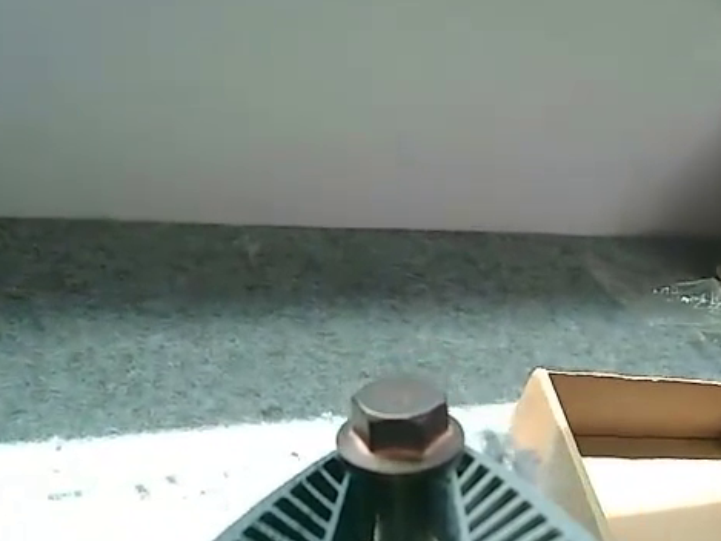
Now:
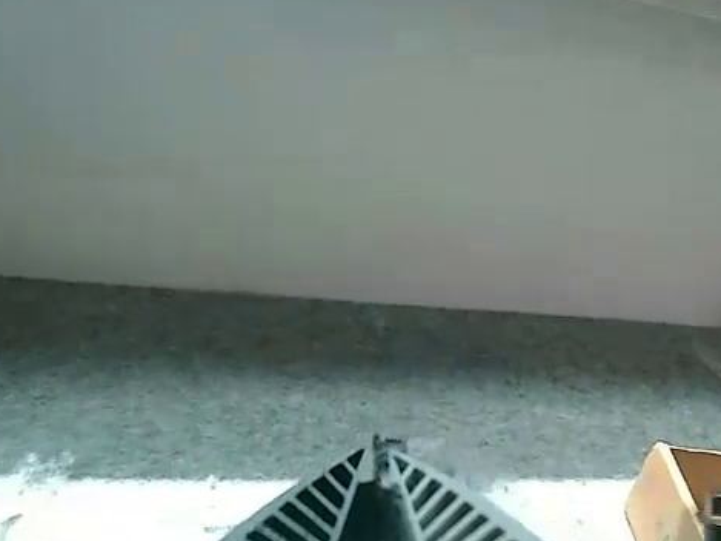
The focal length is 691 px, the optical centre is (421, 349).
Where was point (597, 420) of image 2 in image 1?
[482, 342]
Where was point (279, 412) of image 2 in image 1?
[135, 357]
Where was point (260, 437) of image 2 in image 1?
[114, 386]
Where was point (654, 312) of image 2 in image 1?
[542, 225]
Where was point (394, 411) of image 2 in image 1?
[268, 346]
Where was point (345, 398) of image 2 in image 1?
[213, 336]
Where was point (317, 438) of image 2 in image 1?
[180, 384]
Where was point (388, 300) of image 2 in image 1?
[261, 222]
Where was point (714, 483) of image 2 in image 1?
[590, 404]
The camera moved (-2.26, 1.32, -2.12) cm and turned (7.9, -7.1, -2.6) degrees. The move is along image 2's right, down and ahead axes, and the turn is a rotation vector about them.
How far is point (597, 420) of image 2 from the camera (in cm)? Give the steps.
Match in image 1: (482, 342)
Lens distortion: small
Without the rotation = (482, 342) rotated by (-7.9, 7.1, 2.6) degrees = (569, 443)
Parallax in x = 569 − 597 = -28 px
Pixels from centre = 569 − 421 = 148 px
Depth = (focal length × move right − pixels from centre × move ahead) ÷ parallax = (691 × (-2.26) − 148 × (-2.12)) ÷ (-28) = (-1561.66 − (-313.76)) ÷ (-28) = -1247.9 ÷ (-28) = 44.6 cm
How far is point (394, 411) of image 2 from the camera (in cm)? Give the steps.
Match in image 1: (268, 346)
Lens distortion: small
Without the rotation = (268, 346) rotated by (-7.9, 7.1, 2.6) degrees = (353, 436)
Parallax in x = 353 − 394 = -41 px
Pixels from centre = 353 − 421 = -68 px
Depth = (focal length × move right − pixels from centre × move ahead) ÷ parallax = (691 × (-2.26) − (-68) × (-2.12)) ÷ (-41) = (-1561.66 − 144.16) ÷ (-41) = -1705.82 ÷ (-41) = 41.6 cm
